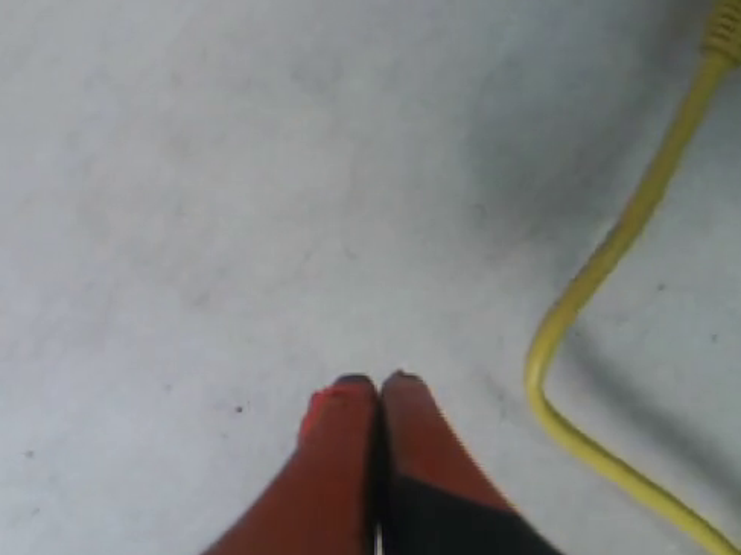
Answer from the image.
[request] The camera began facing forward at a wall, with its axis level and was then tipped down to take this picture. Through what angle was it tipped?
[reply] approx. 78°
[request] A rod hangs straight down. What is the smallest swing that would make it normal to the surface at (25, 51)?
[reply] approx. 0°
